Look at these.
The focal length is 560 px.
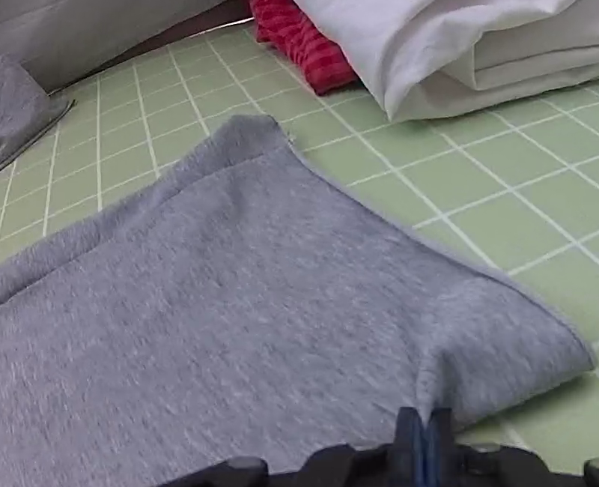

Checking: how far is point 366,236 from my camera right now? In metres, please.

0.23 m.

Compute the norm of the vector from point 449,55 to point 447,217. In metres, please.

0.10 m.

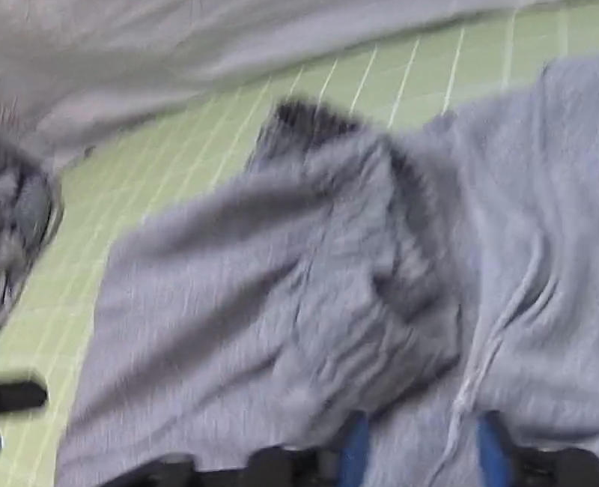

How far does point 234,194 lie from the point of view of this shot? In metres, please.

0.29 m.

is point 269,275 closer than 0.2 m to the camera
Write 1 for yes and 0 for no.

0

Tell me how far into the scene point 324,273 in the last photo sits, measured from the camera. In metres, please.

0.24 m.

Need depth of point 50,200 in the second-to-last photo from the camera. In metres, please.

0.33 m.

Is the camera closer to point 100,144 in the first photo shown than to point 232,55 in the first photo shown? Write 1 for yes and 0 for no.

1

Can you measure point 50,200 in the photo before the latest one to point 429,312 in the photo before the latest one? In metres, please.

0.26 m.

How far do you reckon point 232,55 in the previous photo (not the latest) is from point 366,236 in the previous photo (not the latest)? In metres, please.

0.29 m.

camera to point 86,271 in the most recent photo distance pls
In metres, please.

0.46 m.

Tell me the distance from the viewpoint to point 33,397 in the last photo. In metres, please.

0.21 m.

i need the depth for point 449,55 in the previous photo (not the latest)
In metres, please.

0.27 m.

